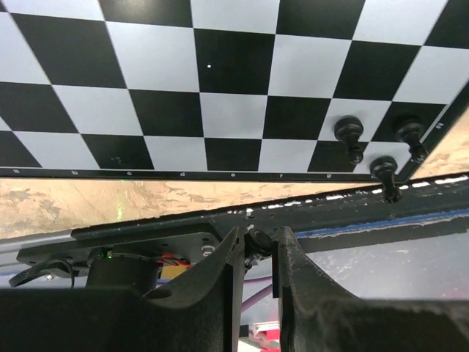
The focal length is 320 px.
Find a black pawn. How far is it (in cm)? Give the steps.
Location: (348, 126)
Endpoints: (348, 116), (348, 160)
Size in the image = 160 − 116 = 44 px
Physical size ≈ 2.4 cm
Distance = focal length × physical size / size in the image = 320 × 2.4 / 44 = 17.5 cm
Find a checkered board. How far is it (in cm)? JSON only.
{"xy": [188, 89], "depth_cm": 14.3}
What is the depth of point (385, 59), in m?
0.137
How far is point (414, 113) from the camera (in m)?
0.167
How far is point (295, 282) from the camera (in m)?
0.080
